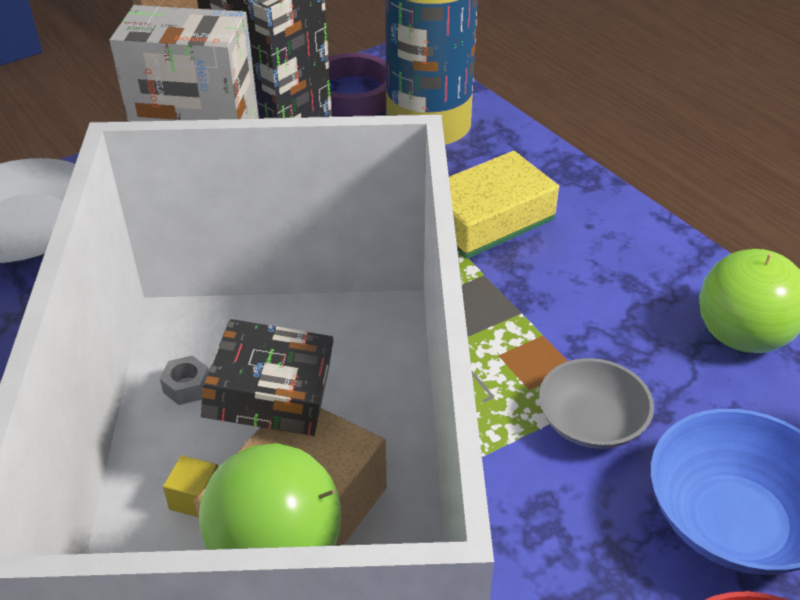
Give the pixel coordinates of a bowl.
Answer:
(596, 403)

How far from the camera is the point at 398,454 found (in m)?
0.723

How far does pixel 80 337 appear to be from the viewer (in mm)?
662

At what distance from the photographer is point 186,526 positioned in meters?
0.679

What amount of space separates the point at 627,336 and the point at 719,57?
1.728 meters

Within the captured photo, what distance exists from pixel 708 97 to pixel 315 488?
74.48 inches

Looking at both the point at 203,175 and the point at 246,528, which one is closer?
the point at 246,528

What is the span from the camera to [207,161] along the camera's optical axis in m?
0.752

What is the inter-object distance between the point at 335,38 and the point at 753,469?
190.4 centimetres

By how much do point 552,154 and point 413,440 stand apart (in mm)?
392

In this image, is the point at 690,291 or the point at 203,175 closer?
the point at 203,175

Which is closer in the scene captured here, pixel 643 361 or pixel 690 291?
pixel 643 361

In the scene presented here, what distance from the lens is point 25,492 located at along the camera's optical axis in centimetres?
55.2

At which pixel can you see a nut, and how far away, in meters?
[182, 372], 0.773 meters

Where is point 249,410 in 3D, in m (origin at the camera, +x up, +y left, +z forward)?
(-0.072, 0.098, 0.648)

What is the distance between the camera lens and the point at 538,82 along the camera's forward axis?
2258 mm

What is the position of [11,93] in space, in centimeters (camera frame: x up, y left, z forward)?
(46.1, 86.8, 223.2)

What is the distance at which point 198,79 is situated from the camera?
83.6 cm

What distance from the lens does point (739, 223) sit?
1889mm
